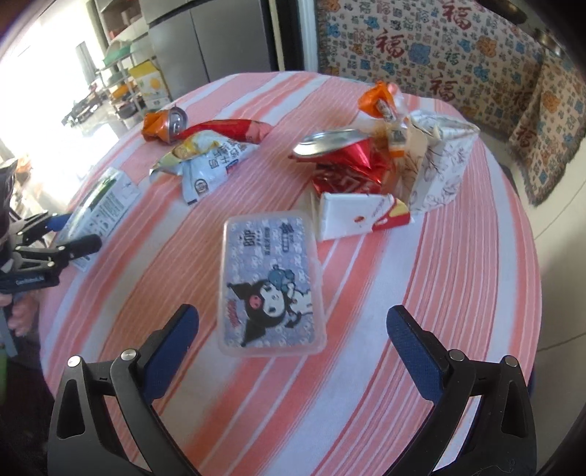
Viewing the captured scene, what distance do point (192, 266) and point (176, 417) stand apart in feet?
0.36

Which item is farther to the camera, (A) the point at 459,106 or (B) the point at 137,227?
(A) the point at 459,106

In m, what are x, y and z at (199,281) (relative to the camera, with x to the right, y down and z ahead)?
(-0.063, 0.028, 0.148)

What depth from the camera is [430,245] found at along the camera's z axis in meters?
0.15

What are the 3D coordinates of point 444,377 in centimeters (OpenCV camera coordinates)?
(5.3, 4.6, 5.2)

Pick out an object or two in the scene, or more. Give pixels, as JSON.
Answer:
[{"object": "cartoon label", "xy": [271, 282]}]

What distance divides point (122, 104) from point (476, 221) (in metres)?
2.32

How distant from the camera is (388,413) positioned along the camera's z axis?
0.312 feet

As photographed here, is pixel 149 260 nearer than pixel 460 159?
No

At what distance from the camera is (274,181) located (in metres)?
0.19

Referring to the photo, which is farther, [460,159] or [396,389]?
[460,159]

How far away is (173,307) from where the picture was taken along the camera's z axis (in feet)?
0.45

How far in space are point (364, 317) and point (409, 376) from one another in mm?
51

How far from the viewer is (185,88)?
105.0 centimetres

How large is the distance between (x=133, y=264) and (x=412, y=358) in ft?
0.65

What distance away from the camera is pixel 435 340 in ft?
0.23

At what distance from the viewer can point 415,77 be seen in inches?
24.11

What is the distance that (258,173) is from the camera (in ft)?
0.64
